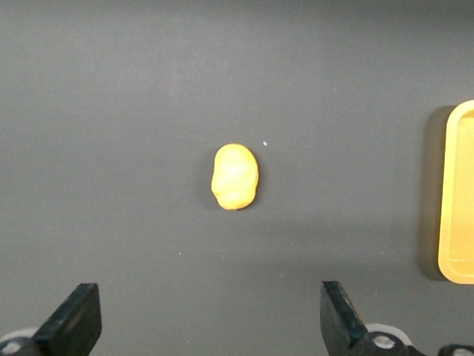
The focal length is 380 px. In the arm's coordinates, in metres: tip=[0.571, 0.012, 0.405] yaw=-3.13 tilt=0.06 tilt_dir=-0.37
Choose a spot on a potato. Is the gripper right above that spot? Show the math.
Potato: at (234, 177)
Spot straight below the gripper: (242, 191)
Offset right in the image ≈ -0.011 m
Offset up in the image ≈ 0.021 m
Image right, in the arm's axes = (cos(yaw), sin(yaw)) = (cos(-3.13), sin(-3.13)) = (-1.000, -0.012)
Image up, in the arm's axes = (-sin(yaw), cos(yaw)) = (0.012, -1.000)
Move = offset right × image right + offset up × image up = -0.011 × (-1.000, -0.012) + 0.021 × (0.012, -1.000) = (0.011, -0.021) m
Target = tip + move = (0.571, 0.012) + (0.011, -0.021) = (0.582, -0.009) m
Length of the move = √(0.011² + (-0.021)²) = 0.024 m
Lined up (within 0.02 m)? 0.024 ≥ 0.02, so no
